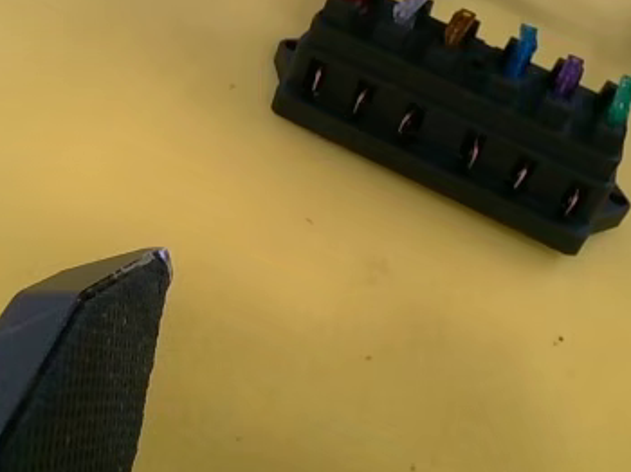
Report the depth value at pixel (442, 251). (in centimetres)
19.3

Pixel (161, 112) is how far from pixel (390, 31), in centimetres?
6.8

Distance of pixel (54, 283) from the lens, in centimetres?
8.1

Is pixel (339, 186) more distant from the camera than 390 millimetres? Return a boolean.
false

